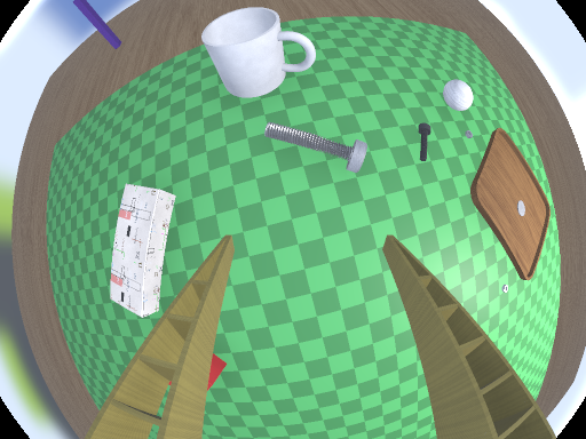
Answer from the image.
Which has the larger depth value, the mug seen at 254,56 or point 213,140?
Point 213,140
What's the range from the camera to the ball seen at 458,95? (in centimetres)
17.1 cm
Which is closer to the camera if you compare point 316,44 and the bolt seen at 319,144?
The bolt seen at 319,144
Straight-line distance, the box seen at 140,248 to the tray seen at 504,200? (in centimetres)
43.4 cm
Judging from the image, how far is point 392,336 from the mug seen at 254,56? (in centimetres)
30.4 cm
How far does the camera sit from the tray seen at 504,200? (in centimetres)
18.3 cm
